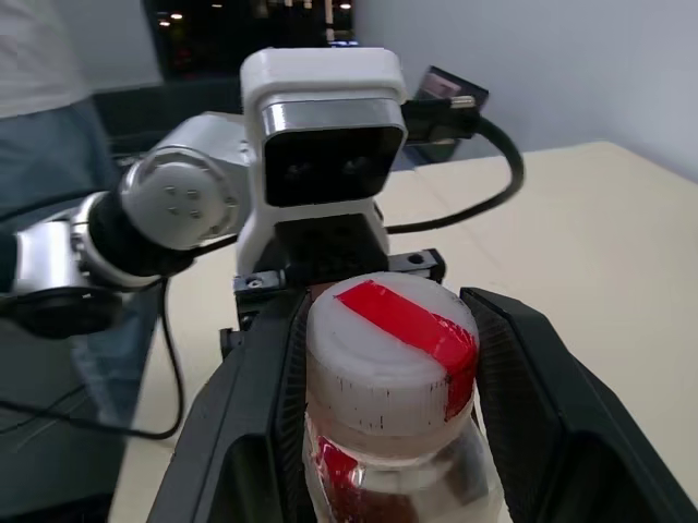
Is the cap at x=394, y=340 over 7 cm across?
nope

If the robot picked up the bottle and carried it over to the cap at x=394, y=340, would it move up or down in the image?
up

